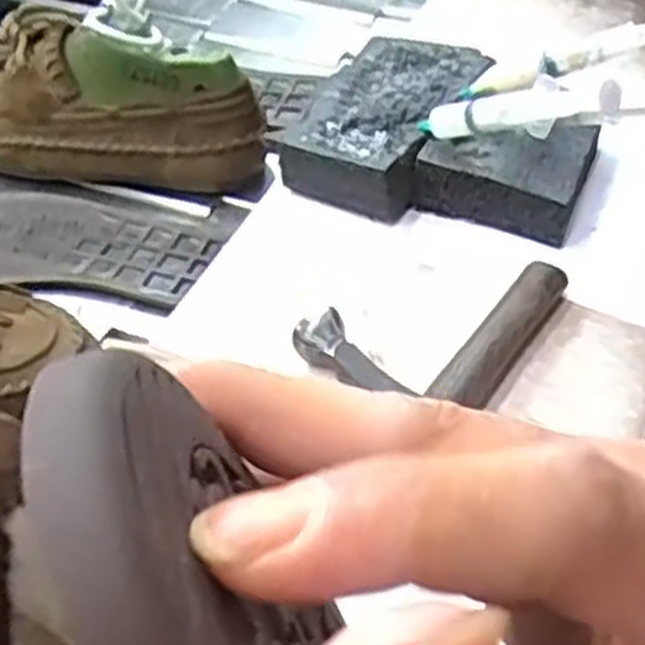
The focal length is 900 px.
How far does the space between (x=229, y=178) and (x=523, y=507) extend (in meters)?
0.546

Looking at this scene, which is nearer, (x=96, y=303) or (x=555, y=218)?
(x=555, y=218)

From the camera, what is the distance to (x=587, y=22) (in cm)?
64.2

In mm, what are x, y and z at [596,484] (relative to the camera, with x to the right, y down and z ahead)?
(36, 22, 116)

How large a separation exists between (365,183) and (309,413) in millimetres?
366

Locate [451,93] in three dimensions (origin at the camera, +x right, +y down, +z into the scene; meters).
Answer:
(0.077, -0.131, 0.542)

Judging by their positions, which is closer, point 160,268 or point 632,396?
point 632,396

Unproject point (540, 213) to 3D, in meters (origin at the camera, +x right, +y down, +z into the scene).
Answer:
(0.116, -0.057, 0.480)

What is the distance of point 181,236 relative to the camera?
0.610 metres

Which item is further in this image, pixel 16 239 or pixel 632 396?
pixel 16 239

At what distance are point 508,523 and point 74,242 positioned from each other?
0.550 meters

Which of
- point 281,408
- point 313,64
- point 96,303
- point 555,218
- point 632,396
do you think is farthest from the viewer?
point 313,64

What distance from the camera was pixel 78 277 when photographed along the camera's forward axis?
0.594 m

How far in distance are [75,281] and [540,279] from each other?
0.296 metres

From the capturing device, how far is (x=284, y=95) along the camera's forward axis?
0.710m

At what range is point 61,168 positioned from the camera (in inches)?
25.92

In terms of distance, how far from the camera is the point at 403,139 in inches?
20.24

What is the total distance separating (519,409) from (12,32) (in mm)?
451

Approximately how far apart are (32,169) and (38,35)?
8.6 cm

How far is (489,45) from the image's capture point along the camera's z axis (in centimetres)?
67.1

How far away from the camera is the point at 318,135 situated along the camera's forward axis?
0.530 m

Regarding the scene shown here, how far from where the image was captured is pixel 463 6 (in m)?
0.688

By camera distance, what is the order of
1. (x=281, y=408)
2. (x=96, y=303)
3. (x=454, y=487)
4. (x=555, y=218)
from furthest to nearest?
(x=96, y=303), (x=555, y=218), (x=281, y=408), (x=454, y=487)
